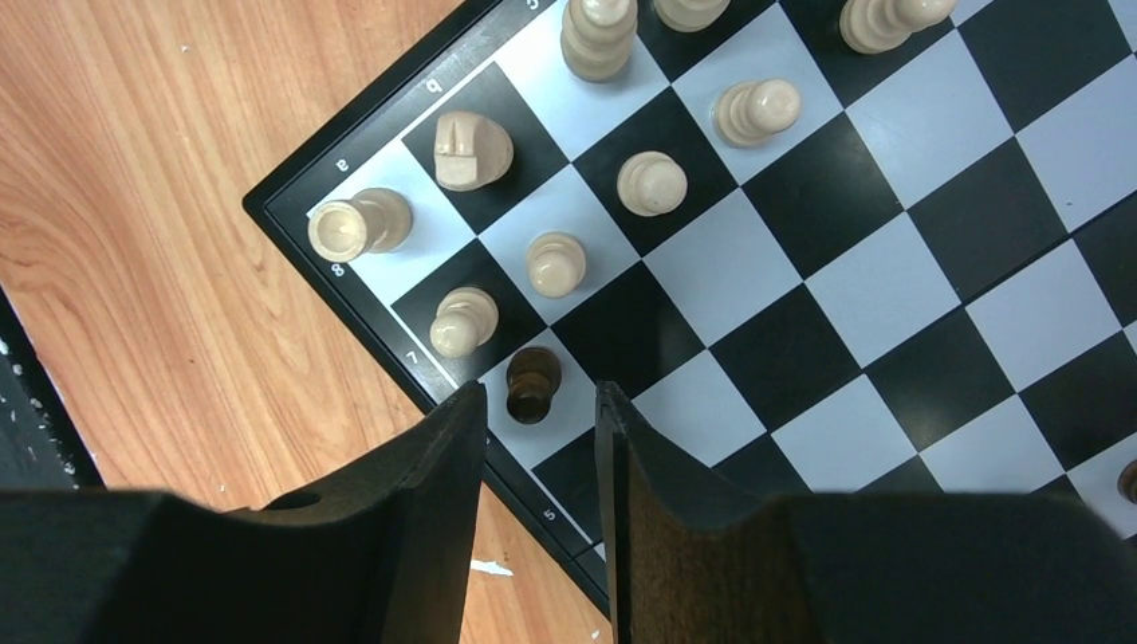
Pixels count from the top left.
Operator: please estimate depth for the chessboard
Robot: 159 millimeters
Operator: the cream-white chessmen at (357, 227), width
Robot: 12 millimeters
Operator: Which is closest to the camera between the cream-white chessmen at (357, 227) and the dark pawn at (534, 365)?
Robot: The cream-white chessmen
